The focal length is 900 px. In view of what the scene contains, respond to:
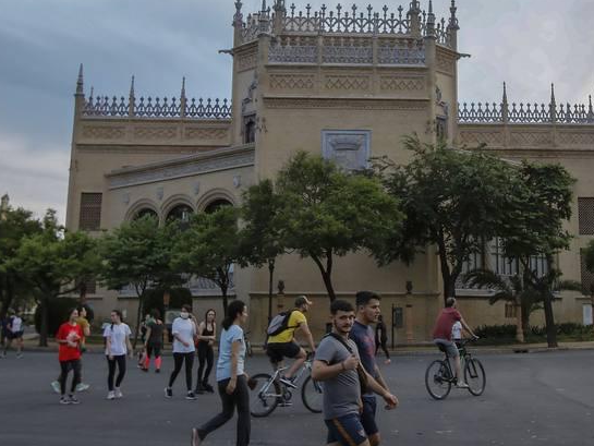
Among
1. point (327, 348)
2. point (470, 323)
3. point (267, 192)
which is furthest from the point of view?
point (470, 323)

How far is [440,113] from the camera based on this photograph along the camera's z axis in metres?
42.4

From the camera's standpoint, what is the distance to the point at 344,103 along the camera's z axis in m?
39.0

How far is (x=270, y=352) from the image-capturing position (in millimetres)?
13250

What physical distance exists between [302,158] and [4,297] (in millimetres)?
16697

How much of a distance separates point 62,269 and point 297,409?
24.6 meters

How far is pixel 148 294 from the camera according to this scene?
39747 millimetres

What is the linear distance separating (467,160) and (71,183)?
72.5 ft

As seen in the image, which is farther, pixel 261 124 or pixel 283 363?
pixel 261 124

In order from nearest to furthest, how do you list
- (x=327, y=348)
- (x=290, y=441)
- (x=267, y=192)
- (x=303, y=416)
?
(x=327, y=348) → (x=290, y=441) → (x=303, y=416) → (x=267, y=192)

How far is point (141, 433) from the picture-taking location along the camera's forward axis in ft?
40.1

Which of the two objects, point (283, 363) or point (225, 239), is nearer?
point (283, 363)

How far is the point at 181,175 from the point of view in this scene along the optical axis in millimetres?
42181

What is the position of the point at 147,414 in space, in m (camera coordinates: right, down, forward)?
(-2.20, 2.86, 14.43)

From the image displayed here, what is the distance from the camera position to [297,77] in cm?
3937

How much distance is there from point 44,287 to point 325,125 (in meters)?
13.8

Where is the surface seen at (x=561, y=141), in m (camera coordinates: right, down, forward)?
(13.76, -4.19, 45.29)

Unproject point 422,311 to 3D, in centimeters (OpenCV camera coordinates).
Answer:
(541, 375, 3874)

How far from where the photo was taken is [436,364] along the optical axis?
1663 centimetres

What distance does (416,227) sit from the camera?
3557 cm

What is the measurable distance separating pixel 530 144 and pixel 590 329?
32.4 feet

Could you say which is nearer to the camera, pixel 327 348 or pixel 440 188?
pixel 327 348

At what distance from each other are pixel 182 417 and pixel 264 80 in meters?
26.6
